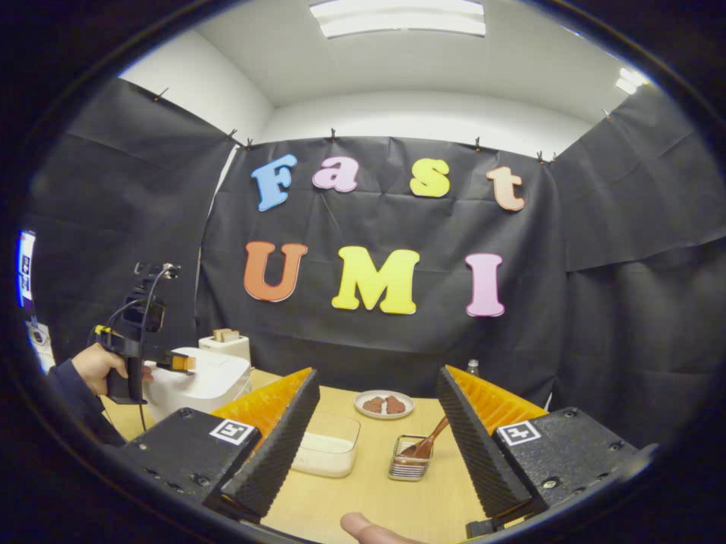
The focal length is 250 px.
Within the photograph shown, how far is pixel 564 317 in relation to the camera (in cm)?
80.9

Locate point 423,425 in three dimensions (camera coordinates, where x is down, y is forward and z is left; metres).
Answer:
(0.505, 0.558, -0.169)

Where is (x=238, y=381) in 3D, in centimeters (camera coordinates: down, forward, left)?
(26.1, 41.7, 26.8)

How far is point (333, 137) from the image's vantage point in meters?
1.128

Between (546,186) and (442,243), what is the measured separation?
0.717 meters

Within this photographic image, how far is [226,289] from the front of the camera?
1018 millimetres

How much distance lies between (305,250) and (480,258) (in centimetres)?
75.7

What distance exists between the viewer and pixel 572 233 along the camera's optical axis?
801mm

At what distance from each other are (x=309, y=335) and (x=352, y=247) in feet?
1.513

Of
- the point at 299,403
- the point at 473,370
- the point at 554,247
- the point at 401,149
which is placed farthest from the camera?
the point at 401,149

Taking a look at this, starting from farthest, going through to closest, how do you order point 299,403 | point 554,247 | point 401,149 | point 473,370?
point 401,149, point 554,247, point 473,370, point 299,403

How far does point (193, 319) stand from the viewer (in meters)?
0.966

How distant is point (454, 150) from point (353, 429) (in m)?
1.387

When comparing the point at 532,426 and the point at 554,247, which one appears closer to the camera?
the point at 532,426

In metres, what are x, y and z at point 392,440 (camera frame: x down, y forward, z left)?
(0.487, 0.472, -0.068)

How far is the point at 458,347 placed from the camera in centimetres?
88.5

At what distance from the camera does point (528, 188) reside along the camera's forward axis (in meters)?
0.952

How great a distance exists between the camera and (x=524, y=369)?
2.678 feet

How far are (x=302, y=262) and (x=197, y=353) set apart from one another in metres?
0.639

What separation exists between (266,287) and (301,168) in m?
0.692

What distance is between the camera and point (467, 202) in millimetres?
1000

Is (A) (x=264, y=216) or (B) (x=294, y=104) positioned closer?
(A) (x=264, y=216)
